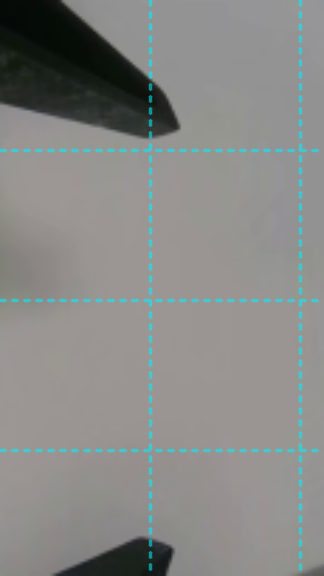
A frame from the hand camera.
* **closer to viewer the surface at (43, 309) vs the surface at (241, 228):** The surface at (43, 309).
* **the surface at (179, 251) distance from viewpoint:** 293 millimeters.
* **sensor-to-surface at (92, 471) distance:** 260 millimeters.
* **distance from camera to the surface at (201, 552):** 294 millimeters.
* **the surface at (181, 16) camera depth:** 299 millimeters.
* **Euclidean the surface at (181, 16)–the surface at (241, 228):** 121 millimeters.
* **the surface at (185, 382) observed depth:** 292 millimeters.
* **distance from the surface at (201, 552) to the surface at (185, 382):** 94 millimeters.
